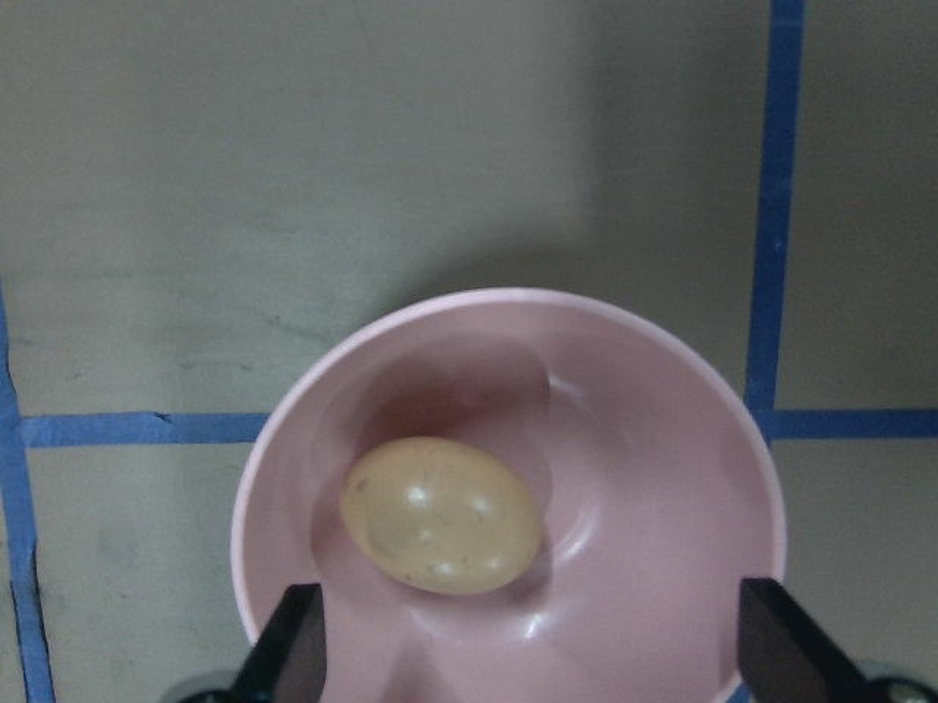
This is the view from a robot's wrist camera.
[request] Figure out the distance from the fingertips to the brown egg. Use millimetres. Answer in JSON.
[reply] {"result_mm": 35}
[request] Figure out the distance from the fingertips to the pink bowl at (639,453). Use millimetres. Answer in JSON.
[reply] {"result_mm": 62}
